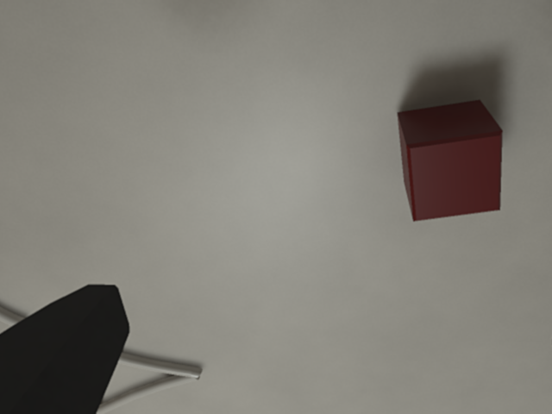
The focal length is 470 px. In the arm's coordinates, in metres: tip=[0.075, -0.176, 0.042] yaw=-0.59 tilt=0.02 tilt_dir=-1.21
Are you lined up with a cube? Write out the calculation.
Cube: at (451, 159)
Going straight down, the gripper lands at: (339, 143)
Error right in the image ≈ 0.034 m
Error up in the image ≈ 0.008 m (measured in the arm's xy plane; from this camera angle, the point appears below the landing spot)
Image right, in the arm's axes = (cos(yaw), sin(yaw)) = (cos(-0.59), sin(-0.59)) = (0.831, -0.556)
Image up, in the arm's axes = (-sin(yaw), cos(yaw)) = (0.556, 0.831)
Move = error right * image right + error up * image up = 0.034 * (0.831, -0.556) + 0.008 * (0.556, 0.831) = (0.033, -0.012) m
Goal = tip + move = (0.075, -0.176) + (0.033, -0.012) = (0.108, -0.188) m
Distance to move = sqrt(0.033^2 + (-0.012)^2) = 0.035 m
Lined up (within 0.02 m)? 0.035 >= 0.02, so no
